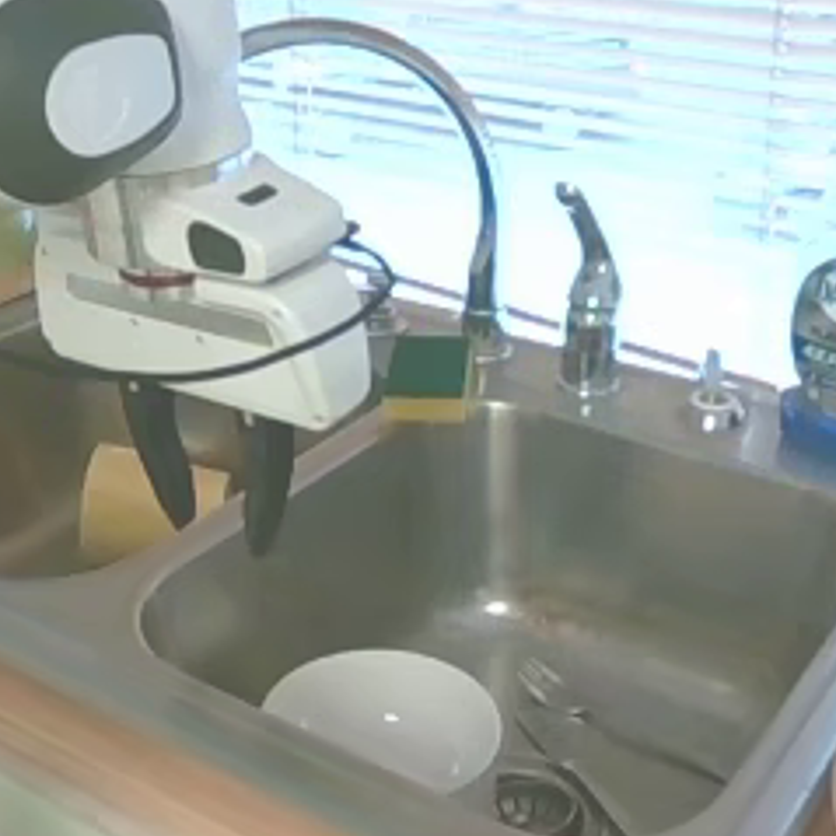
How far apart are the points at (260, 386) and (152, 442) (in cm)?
11.4
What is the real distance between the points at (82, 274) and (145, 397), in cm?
7.2
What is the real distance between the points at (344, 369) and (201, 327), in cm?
7.9
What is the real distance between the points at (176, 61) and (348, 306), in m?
0.139
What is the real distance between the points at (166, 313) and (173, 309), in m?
0.006
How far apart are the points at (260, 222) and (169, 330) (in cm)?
9.2
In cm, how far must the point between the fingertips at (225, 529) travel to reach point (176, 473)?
4.2
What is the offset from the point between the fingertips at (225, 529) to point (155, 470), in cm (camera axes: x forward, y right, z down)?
-0.4, -3.8, -3.3
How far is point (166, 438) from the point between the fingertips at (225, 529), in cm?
6.0
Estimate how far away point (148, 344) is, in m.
0.698
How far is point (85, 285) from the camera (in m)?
0.714
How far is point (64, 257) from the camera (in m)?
0.710
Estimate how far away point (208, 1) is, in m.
0.603
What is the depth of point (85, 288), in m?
0.715
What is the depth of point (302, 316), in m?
0.624
